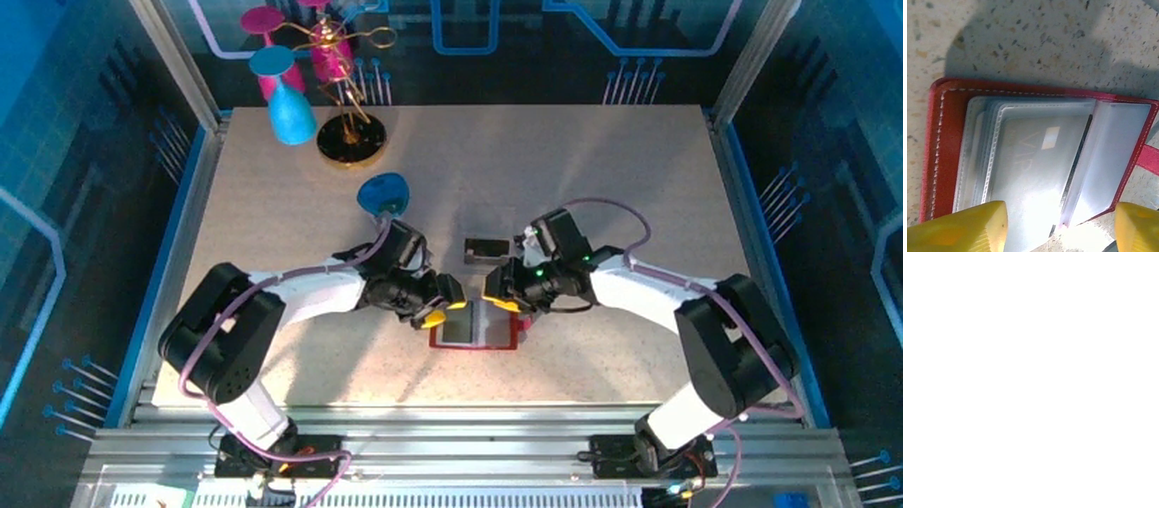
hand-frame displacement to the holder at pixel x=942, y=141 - 4 centimeters to the left / 3 centimeters up / 0 centimeters back
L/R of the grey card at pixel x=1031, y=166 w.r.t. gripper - left
